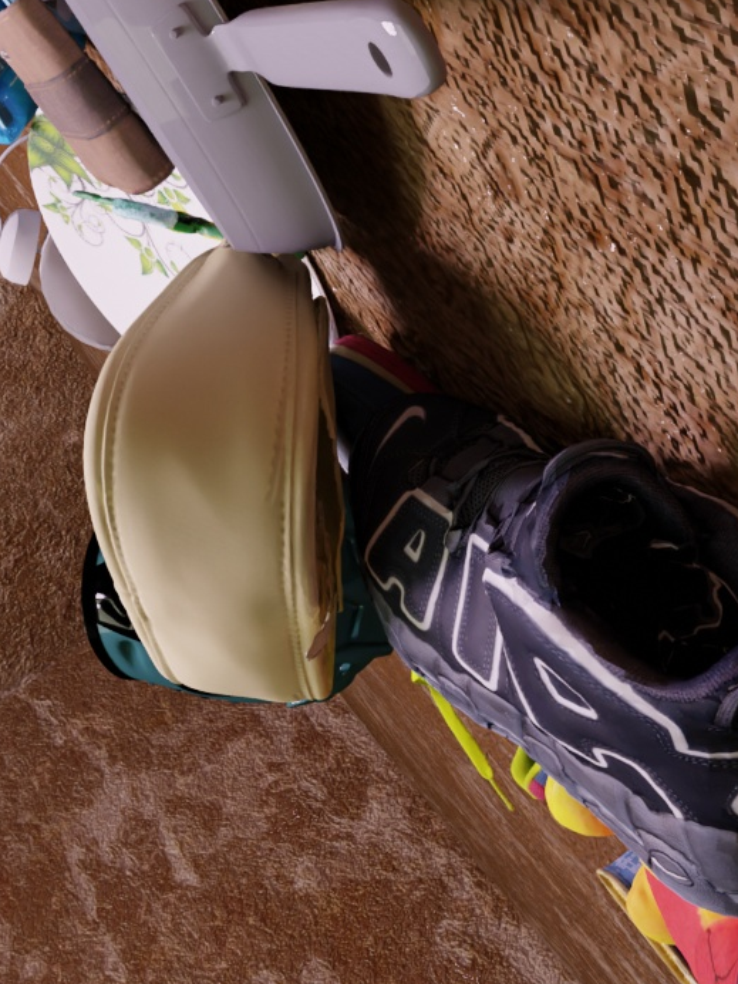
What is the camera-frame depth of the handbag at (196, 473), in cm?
57.5
